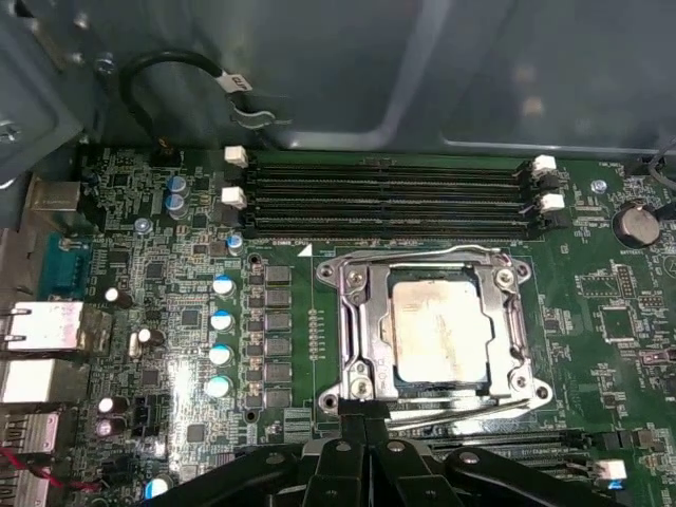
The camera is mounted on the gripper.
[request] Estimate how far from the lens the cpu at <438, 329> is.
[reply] 18.2 cm.
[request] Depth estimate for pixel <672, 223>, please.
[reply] 22.2 cm.
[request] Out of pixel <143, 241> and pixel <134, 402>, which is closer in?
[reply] Pixel <134, 402>.
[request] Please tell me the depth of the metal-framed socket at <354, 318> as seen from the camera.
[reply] 18.3 cm.
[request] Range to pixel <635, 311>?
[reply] 20.4 cm.
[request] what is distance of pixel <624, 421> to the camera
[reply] 18.7 cm.
